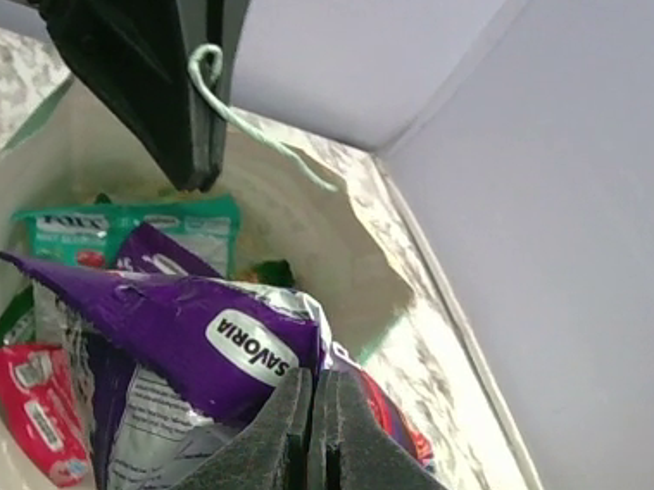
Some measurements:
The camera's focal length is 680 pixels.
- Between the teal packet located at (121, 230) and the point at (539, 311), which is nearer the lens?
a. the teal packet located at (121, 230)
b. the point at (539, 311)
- a
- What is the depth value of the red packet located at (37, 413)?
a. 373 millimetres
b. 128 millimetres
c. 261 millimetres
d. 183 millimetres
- a
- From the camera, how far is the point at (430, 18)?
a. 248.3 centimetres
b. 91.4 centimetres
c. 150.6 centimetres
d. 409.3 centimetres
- b
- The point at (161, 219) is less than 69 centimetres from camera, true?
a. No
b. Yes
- b
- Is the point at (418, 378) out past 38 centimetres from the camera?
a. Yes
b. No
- a
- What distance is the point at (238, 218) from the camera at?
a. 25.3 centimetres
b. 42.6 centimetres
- b
